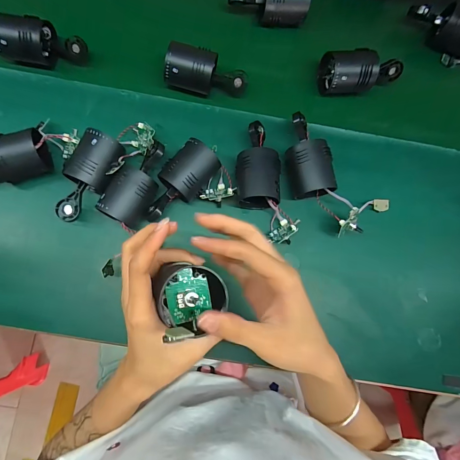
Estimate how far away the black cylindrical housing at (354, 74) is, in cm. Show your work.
Endpoints: (317, 74), (403, 67)
Real size ≈ 12.7 cm
Apparent size = √((403 − 317)² + (74 − 67)²) = 86 px
Focal length ≈ 300 px
Depth = focal length × real size / apparent size = 300 × 12.7 / 86 = 44.3 cm
